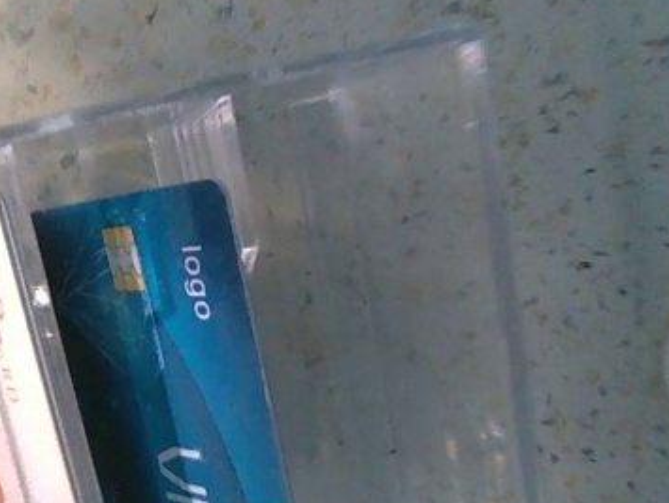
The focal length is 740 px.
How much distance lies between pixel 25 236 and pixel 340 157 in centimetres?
7.2

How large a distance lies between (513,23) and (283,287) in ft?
0.24

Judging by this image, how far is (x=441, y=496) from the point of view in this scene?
0.17 meters

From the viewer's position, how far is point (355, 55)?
15.7cm

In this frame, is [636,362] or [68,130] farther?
[636,362]

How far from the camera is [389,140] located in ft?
0.53

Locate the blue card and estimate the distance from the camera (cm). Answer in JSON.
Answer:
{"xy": [163, 377], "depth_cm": 11.6}

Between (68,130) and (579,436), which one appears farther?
(579,436)

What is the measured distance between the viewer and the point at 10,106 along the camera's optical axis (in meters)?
0.15

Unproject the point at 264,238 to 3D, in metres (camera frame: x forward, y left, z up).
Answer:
(0.160, 0.015, 0.003)

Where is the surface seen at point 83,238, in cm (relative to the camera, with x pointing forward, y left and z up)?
(12.0, 4.2, 0.2)

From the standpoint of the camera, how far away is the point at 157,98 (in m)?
0.15

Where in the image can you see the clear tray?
(417, 302)

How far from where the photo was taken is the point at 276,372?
0.538 ft

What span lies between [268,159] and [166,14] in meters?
0.04

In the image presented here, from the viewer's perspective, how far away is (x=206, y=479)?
0.376 ft

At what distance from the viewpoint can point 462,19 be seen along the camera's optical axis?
158 millimetres

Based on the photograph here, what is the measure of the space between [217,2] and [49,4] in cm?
3.5
